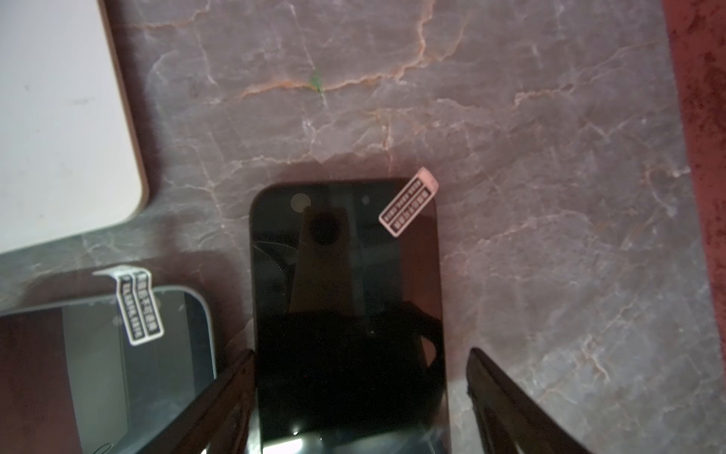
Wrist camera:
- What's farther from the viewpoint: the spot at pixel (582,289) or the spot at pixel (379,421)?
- the spot at pixel (582,289)
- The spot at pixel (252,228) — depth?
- 3.7 inches
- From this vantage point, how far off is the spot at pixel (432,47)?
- 4.6 inches
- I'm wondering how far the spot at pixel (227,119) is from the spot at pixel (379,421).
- 4.9 inches
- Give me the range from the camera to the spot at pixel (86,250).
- 3.6 inches
